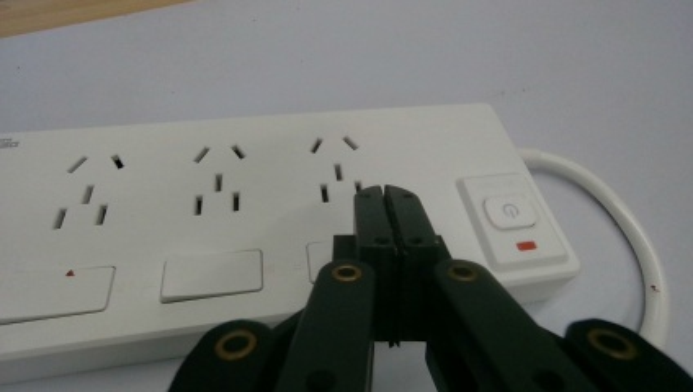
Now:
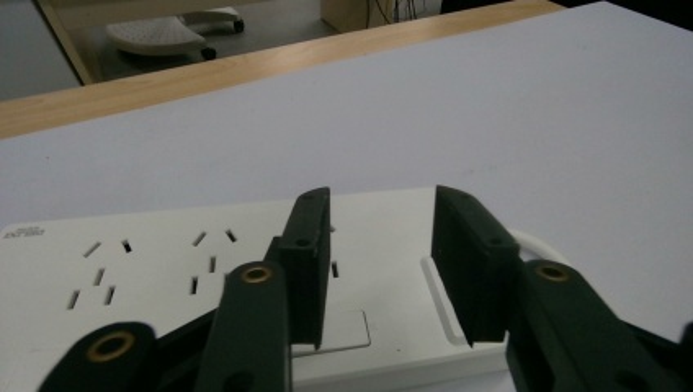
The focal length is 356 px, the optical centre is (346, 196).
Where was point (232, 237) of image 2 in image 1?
[240, 154]
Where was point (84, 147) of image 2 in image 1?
[61, 58]
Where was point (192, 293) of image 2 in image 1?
[196, 213]
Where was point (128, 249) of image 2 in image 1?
[119, 164]
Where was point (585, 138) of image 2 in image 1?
[630, 59]
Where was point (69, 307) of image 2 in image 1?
[55, 227]
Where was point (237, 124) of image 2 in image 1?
[237, 36]
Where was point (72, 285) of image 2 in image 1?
[57, 202]
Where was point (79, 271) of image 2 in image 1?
[64, 188]
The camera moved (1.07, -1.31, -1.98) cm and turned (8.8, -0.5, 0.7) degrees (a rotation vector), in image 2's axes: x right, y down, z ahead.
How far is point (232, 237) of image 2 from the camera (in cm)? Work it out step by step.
In image 1: (240, 154)
Lens distortion: small
Corrected for the turn = (240, 154) rotated by (-8.8, 0.5, -0.7) degrees = (244, 210)
Parallax in y = 210 - 237 = -27 px
Pixels from centre = 210 - 196 = 14 px
Depth = (focal length × move down - pixels from centre × move ahead) / parallax = (356 × (-1.31) - 14 × (-1.98)) / (-27) = (-466.36 - (-27.72)) / (-27) = -438.64 / (-27) = 16.2 cm
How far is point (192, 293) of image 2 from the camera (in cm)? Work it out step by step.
In image 1: (196, 213)
Lens distortion: small
Corrected for the turn = (196, 213) rotated by (-8.8, 0.5, -0.7) degrees = (197, 270)
Parallax in y = 270 - 293 = -23 px
Pixels from centre = 270 - 196 = 74 px
Depth = (focal length × move down - pixels from centre × move ahead) / parallax = (356 × (-1.31) - 74 × (-1.98)) / (-23) = (-466.36 - (-146.52)) / (-23) = -319.84 / (-23) = 13.9 cm
